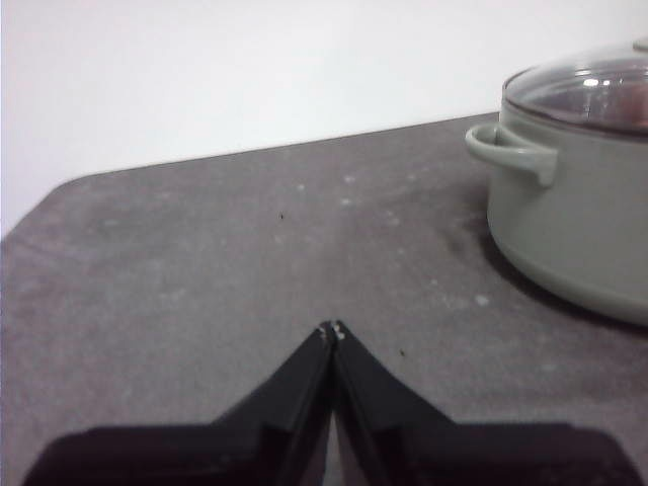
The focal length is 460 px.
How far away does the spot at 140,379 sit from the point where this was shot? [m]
0.325 meters.
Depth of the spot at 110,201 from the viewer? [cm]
63.2 centimeters.
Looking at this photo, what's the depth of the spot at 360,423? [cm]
8.2 centimeters.
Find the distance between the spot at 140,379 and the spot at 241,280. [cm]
12.6 centimeters.
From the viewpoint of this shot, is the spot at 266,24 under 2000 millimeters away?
Yes.
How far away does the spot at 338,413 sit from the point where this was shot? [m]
0.111 meters.
